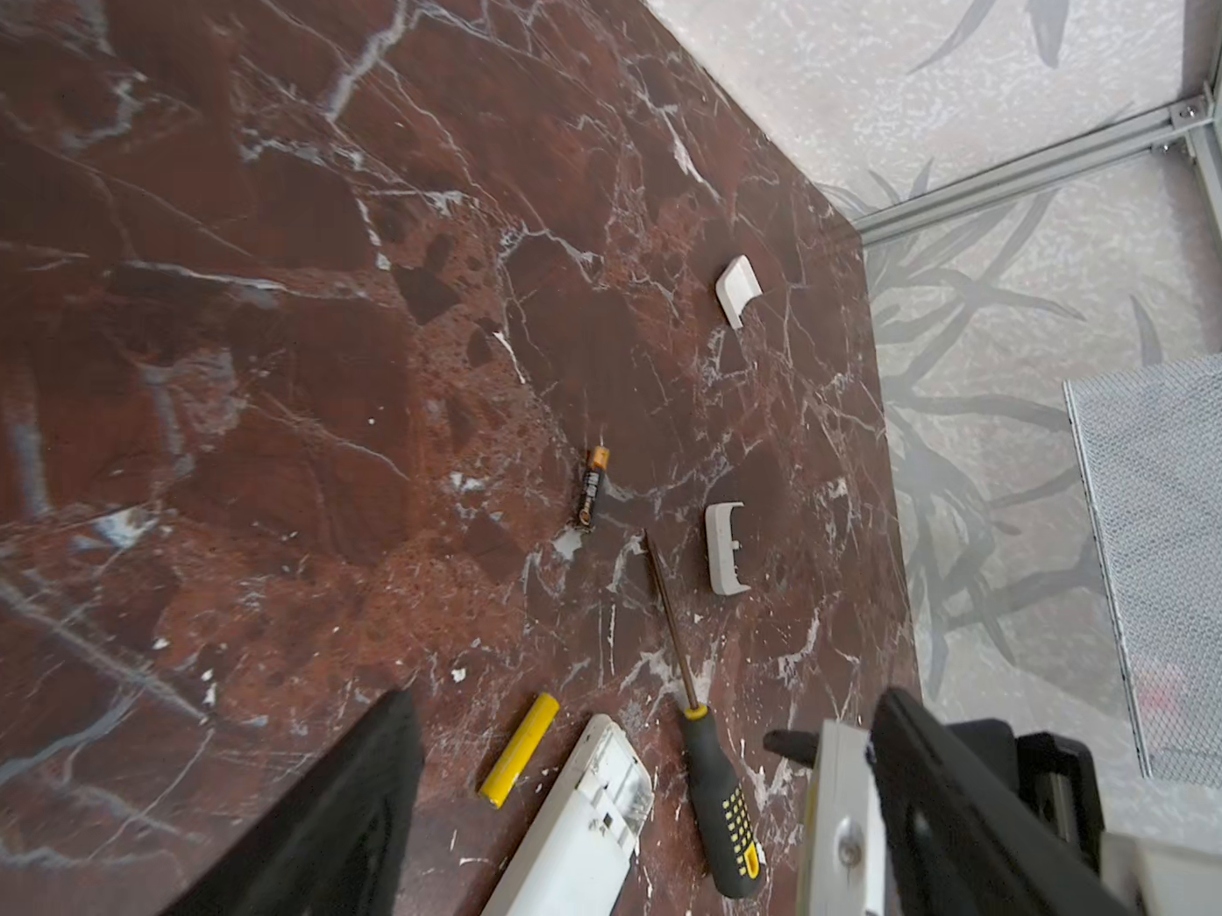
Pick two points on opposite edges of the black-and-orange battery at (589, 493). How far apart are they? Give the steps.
True size ≈ 4.2 cm
Endpoints: (582, 528), (601, 446)
Size in pixels = sqrt((601 - 582)^2 + (528 - 446)^2) = 84 px
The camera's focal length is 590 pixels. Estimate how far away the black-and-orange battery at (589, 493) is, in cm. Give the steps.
Depth = focal length * true size / size in pixels = 590 * 4.2 / 84 = 29.5 cm
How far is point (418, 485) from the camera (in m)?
0.238
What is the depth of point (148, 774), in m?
0.161
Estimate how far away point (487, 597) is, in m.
0.254
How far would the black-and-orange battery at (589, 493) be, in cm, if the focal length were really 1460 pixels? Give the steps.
Depth = focal length * true size / size in pixels = 1460 * 4.2 / 84 = 73.0 cm
